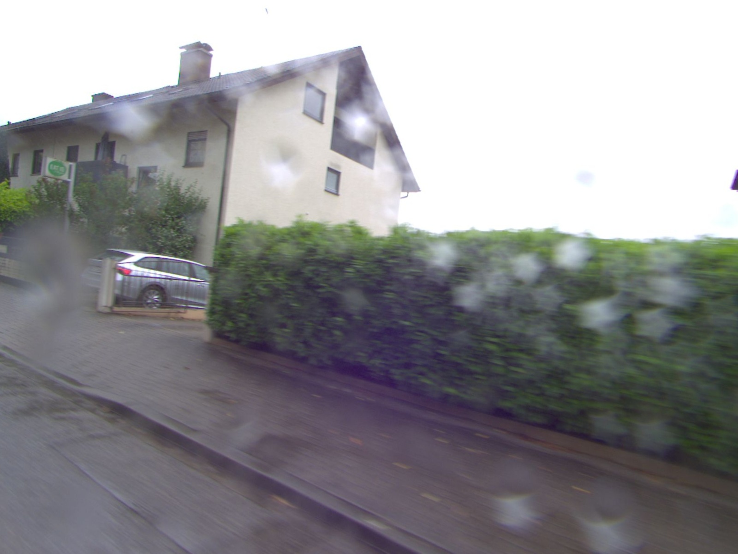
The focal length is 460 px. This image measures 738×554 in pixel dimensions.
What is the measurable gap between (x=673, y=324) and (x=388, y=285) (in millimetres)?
3014

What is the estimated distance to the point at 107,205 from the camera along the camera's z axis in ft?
42.7

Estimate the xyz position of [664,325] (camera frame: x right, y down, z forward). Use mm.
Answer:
(2623, 410, 3851)

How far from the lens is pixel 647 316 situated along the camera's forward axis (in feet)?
12.9

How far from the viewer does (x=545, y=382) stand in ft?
14.5

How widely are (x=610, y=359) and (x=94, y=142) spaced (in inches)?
944

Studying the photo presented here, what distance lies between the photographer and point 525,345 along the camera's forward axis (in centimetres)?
459

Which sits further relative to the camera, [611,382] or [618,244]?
[618,244]

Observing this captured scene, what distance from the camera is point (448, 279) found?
5.06m

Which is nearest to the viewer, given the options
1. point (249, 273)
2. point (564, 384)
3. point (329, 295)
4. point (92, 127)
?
point (564, 384)

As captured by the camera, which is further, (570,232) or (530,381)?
(570,232)

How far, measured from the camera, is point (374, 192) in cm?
2305

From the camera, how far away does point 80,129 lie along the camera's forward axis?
22769mm

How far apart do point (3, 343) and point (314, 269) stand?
467cm

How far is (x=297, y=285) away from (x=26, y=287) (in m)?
10.1

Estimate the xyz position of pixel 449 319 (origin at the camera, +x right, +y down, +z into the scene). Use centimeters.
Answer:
(91, 46, 504)

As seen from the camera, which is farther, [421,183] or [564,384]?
[421,183]

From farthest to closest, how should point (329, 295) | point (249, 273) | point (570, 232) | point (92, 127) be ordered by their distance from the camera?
point (92, 127) > point (249, 273) > point (329, 295) > point (570, 232)

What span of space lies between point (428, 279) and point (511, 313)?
1.02 m

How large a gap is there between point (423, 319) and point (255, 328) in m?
2.83

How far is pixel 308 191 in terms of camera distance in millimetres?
19233

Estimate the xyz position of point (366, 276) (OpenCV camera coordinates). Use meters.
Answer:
(-0.03, 0.00, 5.66)

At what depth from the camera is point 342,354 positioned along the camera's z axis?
581 centimetres
